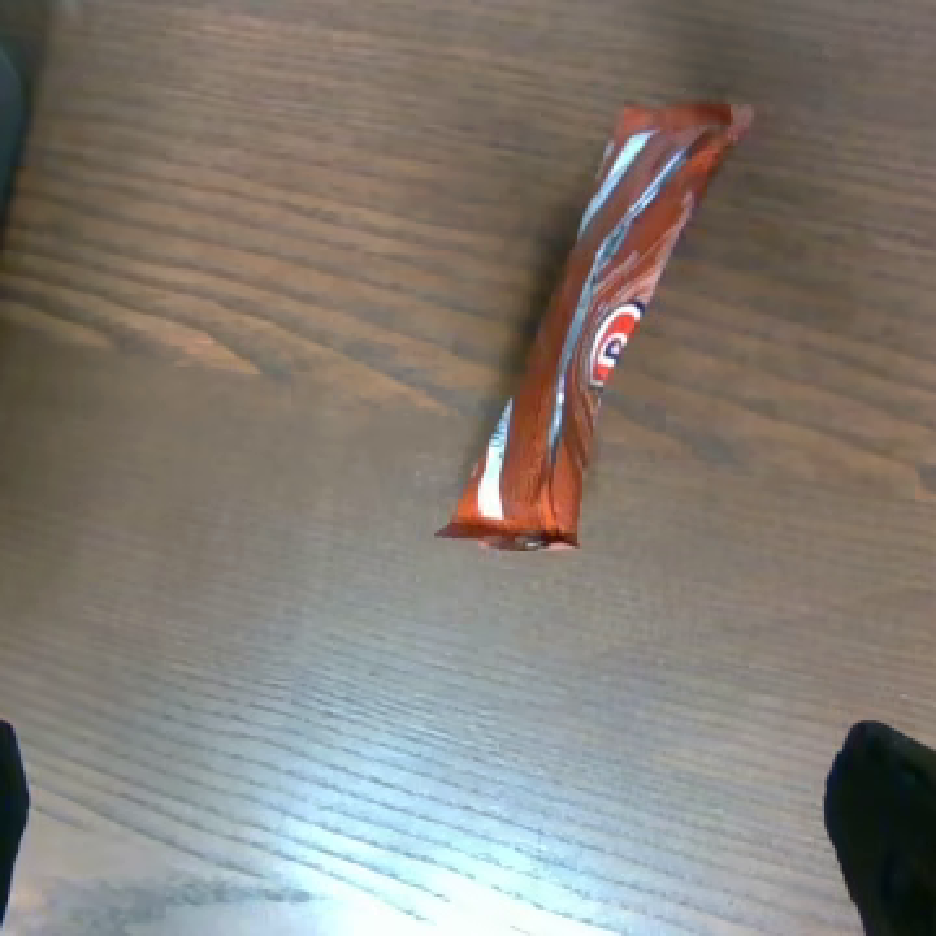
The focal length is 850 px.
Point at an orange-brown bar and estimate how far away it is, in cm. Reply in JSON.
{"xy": [516, 508], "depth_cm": 26.8}
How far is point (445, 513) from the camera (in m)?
0.315
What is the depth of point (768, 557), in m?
0.299
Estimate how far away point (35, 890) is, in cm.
32.1
